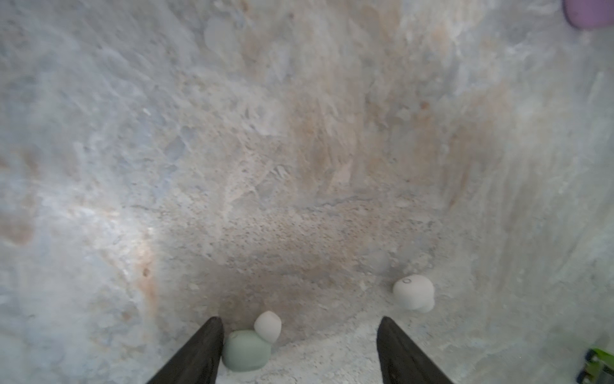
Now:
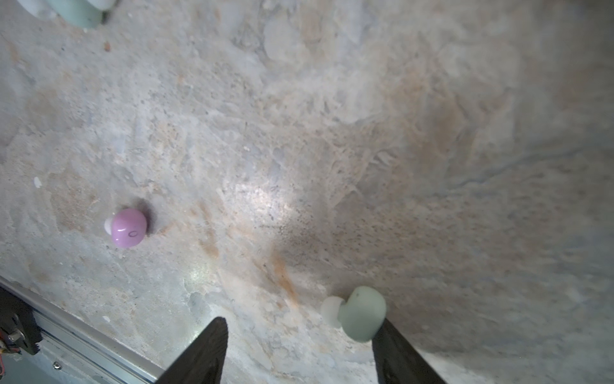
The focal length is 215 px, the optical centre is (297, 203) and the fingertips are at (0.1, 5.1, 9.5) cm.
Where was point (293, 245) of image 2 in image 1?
[172, 236]
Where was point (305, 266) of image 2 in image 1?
[182, 261]
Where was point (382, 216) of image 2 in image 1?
[270, 218]
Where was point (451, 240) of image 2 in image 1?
[311, 245]
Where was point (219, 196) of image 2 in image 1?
[75, 153]
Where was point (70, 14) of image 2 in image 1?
out of view
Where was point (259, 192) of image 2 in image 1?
[146, 165]
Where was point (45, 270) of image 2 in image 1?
out of view
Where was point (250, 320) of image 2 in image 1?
[59, 347]
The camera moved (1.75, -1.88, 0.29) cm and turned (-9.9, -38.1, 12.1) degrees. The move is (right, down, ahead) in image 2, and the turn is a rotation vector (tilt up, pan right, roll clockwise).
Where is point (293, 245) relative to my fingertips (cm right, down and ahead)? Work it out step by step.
Match in image 1: (172, 236)
Lens distortion: small
With the camera's turn undone = (172, 236) rotated by (9.9, 38.1, -12.1) degrees = (331, 204)
Parallax in y = 204 - 245 = -41 px
Pixels from centre = 204 - 203 = 1 px
Depth = (focal length * move down - pixels from centre * move ahead) / parallax = (215 * (-1.88) - 1 * 0.29) / (-41) = (-404.2 - 0.29) / (-41) = -404.49 / (-41) = 9.9 cm
Right of the camera = (x - centre x) * depth / focal length = (293 - 297) * 9.9 / 215 = -0.2 cm
Down from the camera = (y - centre y) * depth / focal length = (245 - 203) * 9.9 / 215 = 1.9 cm
Offset = (right, down, depth) - fingertips = (-0.2, 1.9, 9.9) - (0.1, 5.1, 9.5) = (-0.3, -3.2, 0.4) cm
Between the fingers? no
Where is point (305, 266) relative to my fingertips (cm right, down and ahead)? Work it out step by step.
Match in image 1: (182, 261)
Lens distortion: small
With the camera's turn undone = (182, 261) rotated by (9.9, 38.1, -12.1) degrees = (344, 224)
Parallax in y = 224 - 266 = -42 px
Pixels from centre = 224 - 203 = 21 px
Depth = (focal length * move down - pixels from centre * move ahead) / parallax = (215 * (-1.88) - 21 * 0.29) / (-42) = (-404.2 - 6.09) / (-42) = -410.29 / (-42) = 9.8 cm
Right of the camera ~ 0.4 cm
Down from the camera ~ 2.7 cm
Offset = (right, down, depth) - fingertips = (0.4, 2.7, 9.8) - (0.1, 5.1, 9.5) = (0.3, -2.4, 0.3) cm
Between the fingers? no
